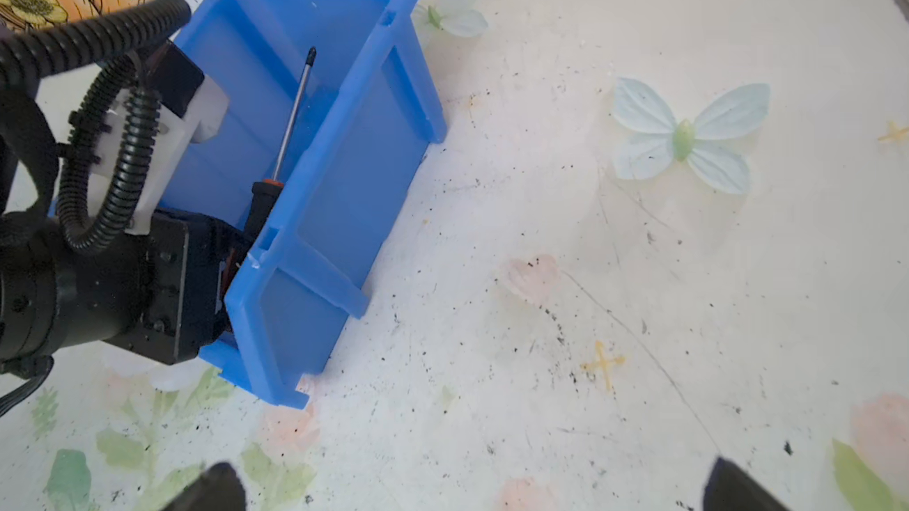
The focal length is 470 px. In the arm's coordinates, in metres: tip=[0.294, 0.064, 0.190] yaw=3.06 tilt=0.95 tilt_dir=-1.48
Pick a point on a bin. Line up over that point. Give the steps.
Bin: pixel (373, 155)
Going straight down, the gripper lands at: (543, 472)
Offset right in the picture: about -0.090 m
Offset up in the picture: about 0.168 m
Picture right, in the arm's axes = (cos(yaw), sin(yaw)) = (cos(3.06), sin(3.06)) = (-0.997, 0.082)
Picture up, in the arm's axes = (-sin(yaw), cos(yaw)) = (-0.082, -0.997)
Move = offset right * picture right + offset up * picture up = -0.090 * (-0.997, 0.082) + 0.168 * (-0.082, -0.997) = (0.076, -0.175) m
Goal = tip + move = (0.294, 0.064) + (0.076, -0.175) = (0.370, -0.111) m
Length of the move = sqrt(0.076^2 + (-0.175)^2) = 0.191 m
Lined up to begin with (within 0.02 m)? 0.191 >= 0.02, so no
